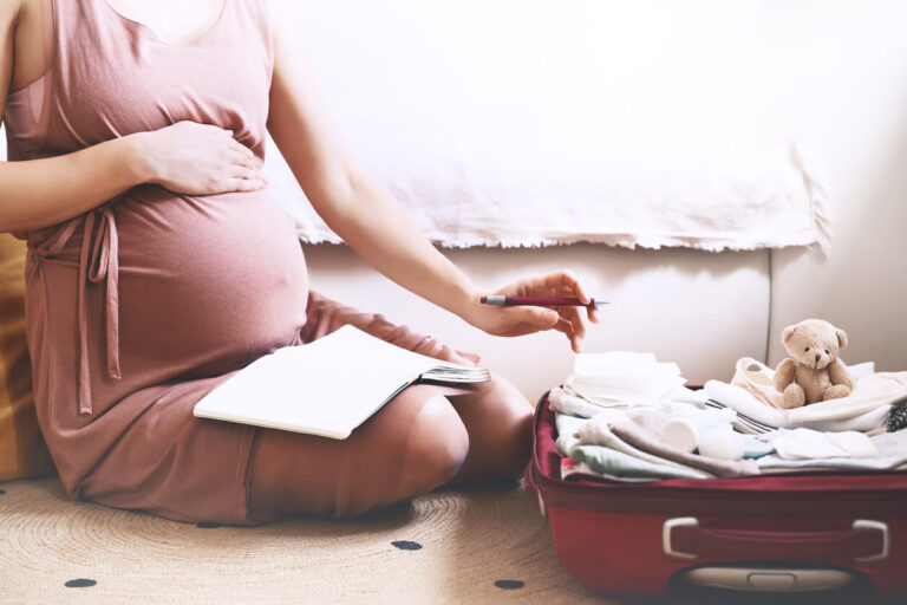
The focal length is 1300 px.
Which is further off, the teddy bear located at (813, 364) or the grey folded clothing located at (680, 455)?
the teddy bear
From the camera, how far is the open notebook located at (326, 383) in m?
~1.44m
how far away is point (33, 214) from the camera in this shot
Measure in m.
~1.44m
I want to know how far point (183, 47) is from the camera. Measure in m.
~1.52m
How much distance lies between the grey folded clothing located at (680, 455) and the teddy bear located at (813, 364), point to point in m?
~0.32m
